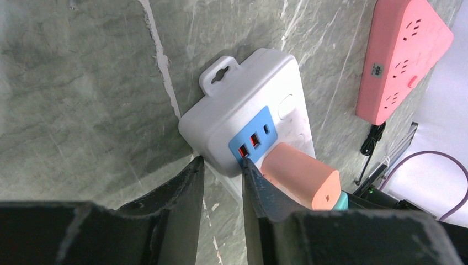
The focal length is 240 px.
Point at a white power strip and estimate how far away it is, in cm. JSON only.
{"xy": [248, 116], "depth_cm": 13.4}
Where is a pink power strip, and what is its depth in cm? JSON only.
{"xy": [411, 36], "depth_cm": 24.0}
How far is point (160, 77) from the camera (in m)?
0.123
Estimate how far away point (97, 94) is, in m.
0.107
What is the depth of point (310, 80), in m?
0.215
